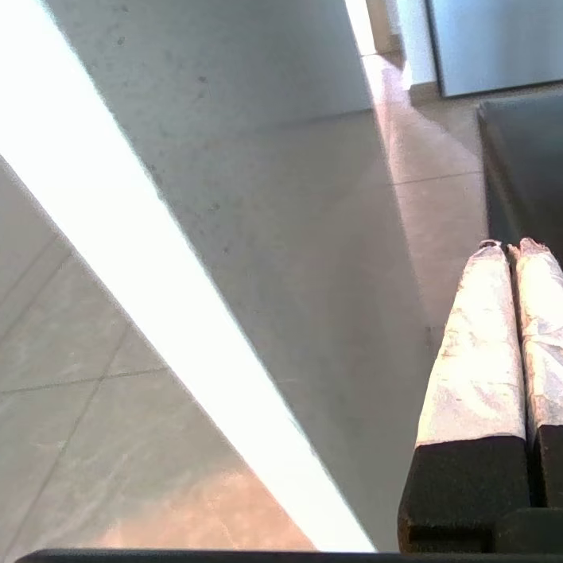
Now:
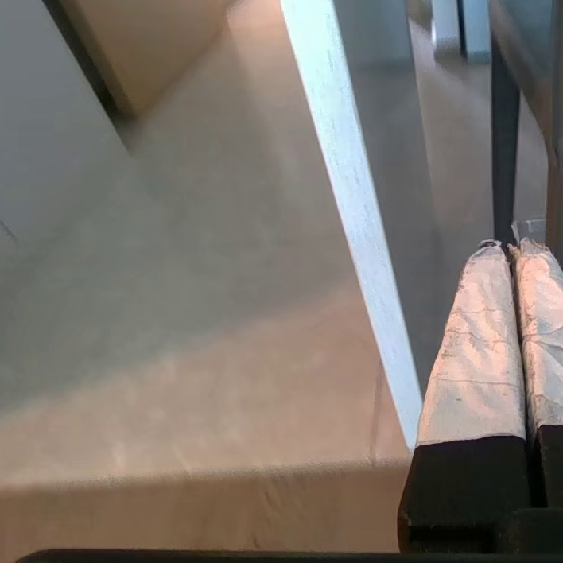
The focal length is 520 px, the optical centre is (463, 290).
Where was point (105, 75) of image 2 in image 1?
hidden
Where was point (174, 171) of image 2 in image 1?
hidden
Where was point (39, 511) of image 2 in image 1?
out of view
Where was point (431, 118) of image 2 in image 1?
[411, 177]
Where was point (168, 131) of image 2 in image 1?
hidden
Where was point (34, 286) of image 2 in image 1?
out of view
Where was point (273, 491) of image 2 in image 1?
out of view
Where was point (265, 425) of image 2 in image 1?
out of view
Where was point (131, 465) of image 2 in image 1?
out of view
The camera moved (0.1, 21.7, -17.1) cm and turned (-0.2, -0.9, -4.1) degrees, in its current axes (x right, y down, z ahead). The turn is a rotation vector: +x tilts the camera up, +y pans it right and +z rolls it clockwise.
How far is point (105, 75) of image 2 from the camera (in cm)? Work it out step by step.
In image 1: hidden, so can't triangulate
Depth by eye ≈ 171.9 cm
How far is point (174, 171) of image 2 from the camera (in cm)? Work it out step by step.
In image 1: hidden, so can't triangulate
Depth by eye ≈ 155.8 cm
